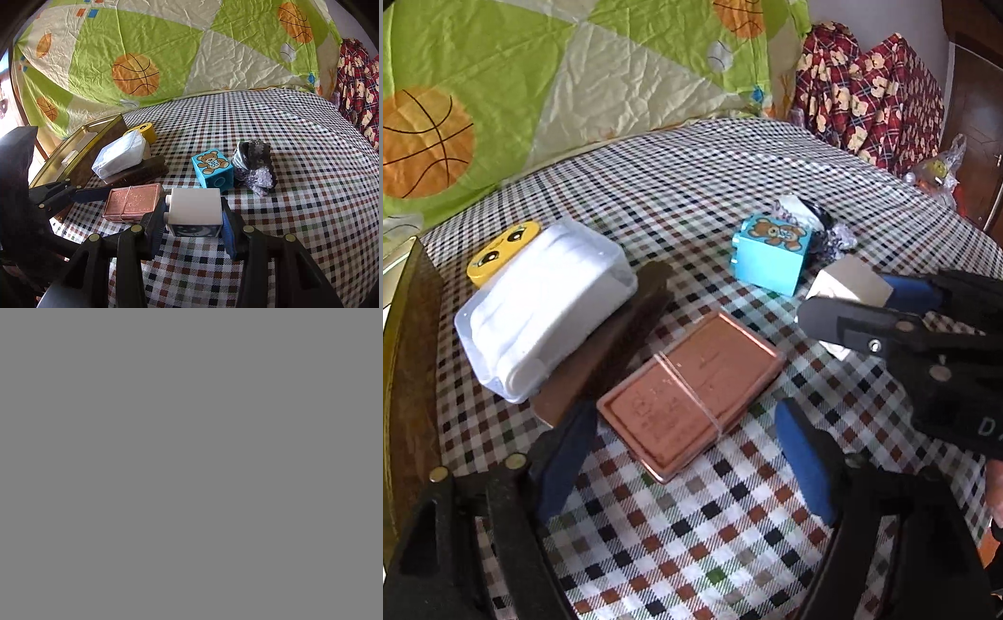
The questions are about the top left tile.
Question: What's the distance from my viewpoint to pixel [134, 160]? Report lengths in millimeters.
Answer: Looks like 169mm.

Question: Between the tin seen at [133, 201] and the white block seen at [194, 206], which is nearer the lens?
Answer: The white block, it seems.

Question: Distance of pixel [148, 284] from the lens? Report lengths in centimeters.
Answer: Estimated at 9.0cm.

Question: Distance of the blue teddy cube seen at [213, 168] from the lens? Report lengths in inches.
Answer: Somewhere near 5.5in.

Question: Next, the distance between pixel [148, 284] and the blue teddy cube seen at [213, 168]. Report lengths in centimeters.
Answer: Around 12.8cm, point to point.

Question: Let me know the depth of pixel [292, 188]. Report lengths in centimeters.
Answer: About 13.3cm.

